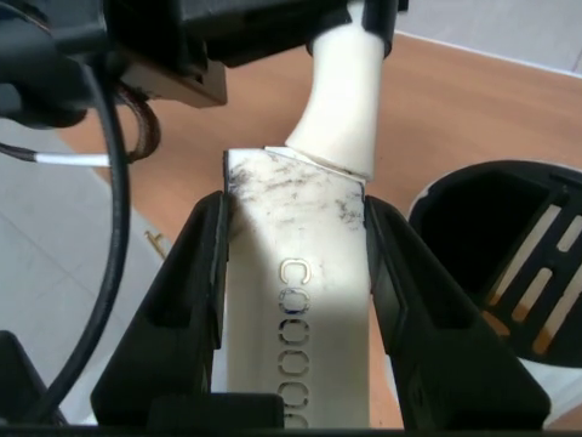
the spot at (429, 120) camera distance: 67.7 cm
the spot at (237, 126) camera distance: 72.8 cm
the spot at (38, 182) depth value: 88.1 cm
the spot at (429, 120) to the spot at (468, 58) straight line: 16.2 cm
